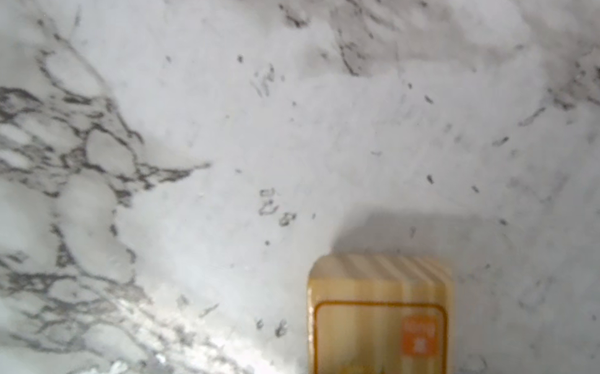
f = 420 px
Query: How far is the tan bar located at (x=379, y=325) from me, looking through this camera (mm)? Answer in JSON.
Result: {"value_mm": 80}
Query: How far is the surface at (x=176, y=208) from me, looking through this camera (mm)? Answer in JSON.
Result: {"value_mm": 105}
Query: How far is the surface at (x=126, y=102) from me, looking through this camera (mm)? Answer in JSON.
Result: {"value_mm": 104}
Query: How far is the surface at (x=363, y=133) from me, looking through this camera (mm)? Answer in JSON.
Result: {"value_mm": 92}
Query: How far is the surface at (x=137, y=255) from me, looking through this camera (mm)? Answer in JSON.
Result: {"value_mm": 110}
